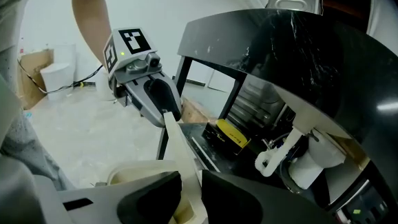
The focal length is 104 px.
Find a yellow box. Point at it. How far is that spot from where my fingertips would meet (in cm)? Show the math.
Where the fingertips would meet: pixel (184, 169), depth ≈ 10.7 cm
Yellow box: pixel (233, 136), depth ≈ 57.7 cm
Ahead = object depth − fingertip depth = 57.7 − 10.7 = 47.0 cm
Right of the fingertips ≈ 25.5 cm
Down from the fingertips ≈ 3.5 cm
Straight-line distance = √(ahead² + right² + down²) = √(47.0² + 25.5² + 3.5²) = 53.6 cm
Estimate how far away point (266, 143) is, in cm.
47.3
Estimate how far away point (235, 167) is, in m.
0.44
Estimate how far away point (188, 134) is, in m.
0.56
